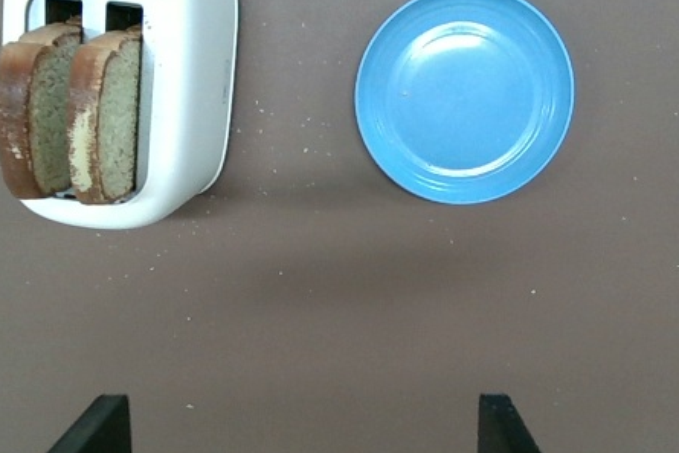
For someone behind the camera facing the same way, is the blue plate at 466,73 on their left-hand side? no
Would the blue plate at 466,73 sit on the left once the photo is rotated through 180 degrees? yes
